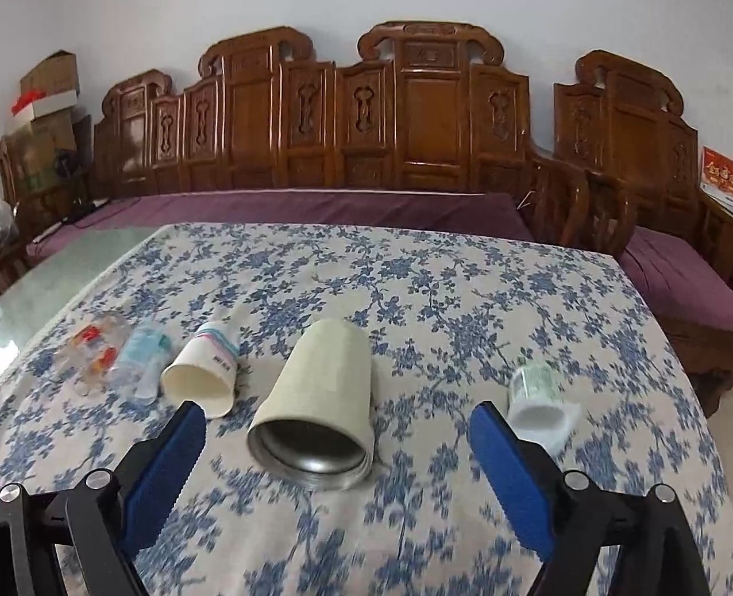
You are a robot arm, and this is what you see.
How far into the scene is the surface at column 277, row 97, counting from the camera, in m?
1.193m
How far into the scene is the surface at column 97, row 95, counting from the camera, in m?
1.321m
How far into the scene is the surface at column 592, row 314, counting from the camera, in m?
0.435m
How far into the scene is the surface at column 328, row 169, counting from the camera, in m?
1.255m
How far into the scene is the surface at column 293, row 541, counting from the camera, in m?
0.213m
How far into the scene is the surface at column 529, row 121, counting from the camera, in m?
1.044m
